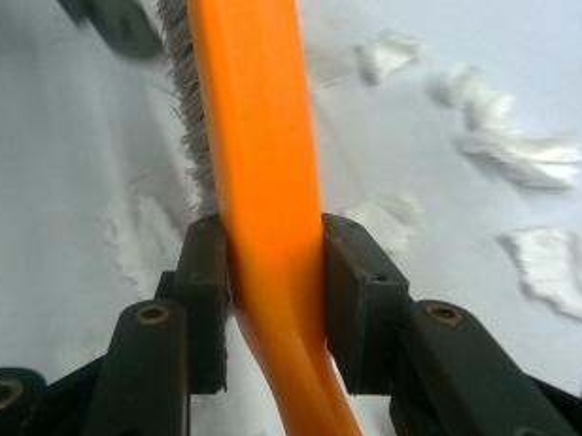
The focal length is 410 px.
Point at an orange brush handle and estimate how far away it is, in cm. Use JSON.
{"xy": [246, 33], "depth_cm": 8.0}
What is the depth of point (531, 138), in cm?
22.8
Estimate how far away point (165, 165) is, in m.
0.223
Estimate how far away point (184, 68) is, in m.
0.109
